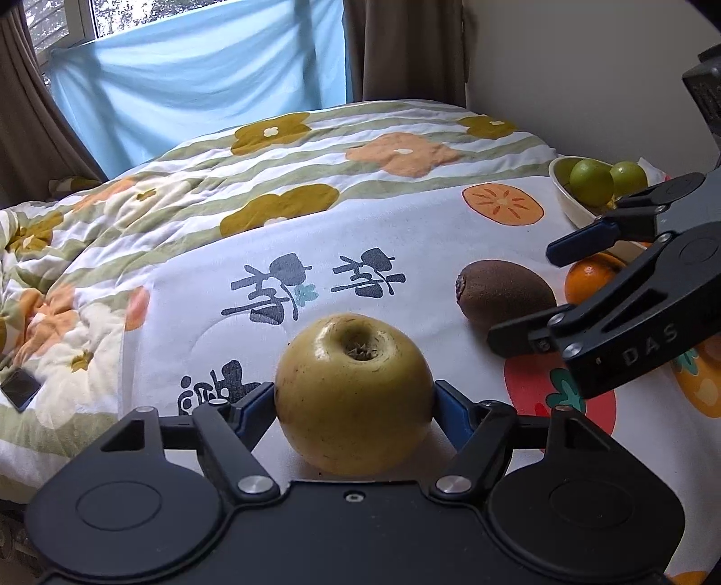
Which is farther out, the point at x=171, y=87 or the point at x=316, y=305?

point at x=171, y=87

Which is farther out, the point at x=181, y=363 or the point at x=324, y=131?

point at x=324, y=131

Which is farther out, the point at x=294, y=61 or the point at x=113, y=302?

point at x=294, y=61

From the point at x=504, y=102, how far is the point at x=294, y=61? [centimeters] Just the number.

91.6

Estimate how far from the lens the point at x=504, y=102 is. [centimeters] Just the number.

108.3

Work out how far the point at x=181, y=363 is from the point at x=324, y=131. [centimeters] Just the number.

95.0

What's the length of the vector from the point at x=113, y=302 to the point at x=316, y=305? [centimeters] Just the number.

55.1

